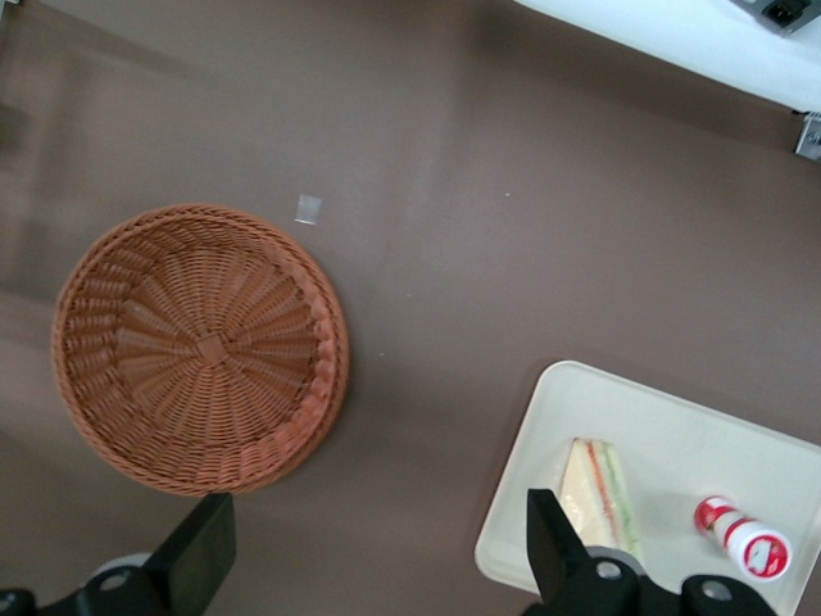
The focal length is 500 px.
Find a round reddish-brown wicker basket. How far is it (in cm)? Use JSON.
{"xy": [200, 340], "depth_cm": 53.7}
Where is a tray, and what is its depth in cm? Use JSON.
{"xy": [685, 452], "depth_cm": 56.2}
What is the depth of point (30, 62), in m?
0.53
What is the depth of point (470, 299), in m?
0.55
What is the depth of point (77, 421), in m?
0.49
